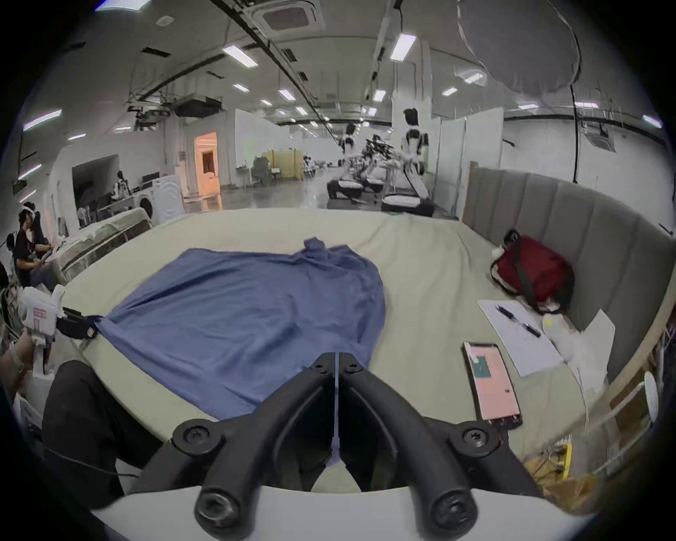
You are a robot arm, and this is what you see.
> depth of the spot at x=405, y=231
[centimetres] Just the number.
79.6
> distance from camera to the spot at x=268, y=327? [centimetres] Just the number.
31.2
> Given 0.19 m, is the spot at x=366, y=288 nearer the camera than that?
No.
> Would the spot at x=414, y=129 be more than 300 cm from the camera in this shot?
No.
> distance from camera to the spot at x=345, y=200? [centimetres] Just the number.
366.3
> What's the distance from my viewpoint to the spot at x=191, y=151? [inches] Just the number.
207.0
